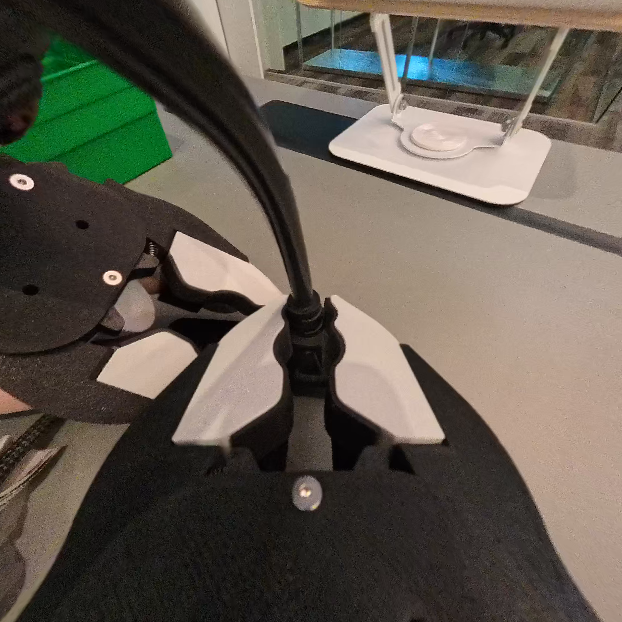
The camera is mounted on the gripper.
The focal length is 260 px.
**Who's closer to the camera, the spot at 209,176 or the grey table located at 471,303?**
The grey table located at 471,303.

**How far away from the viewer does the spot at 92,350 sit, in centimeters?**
It's roughly 9.6 centimeters from the lens.

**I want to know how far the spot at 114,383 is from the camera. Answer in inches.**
Approximately 3.8 inches.

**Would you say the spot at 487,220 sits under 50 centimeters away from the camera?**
yes

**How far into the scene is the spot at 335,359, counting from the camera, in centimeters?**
Its depth is about 10.0 centimeters.

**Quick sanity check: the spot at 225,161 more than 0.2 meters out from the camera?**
yes

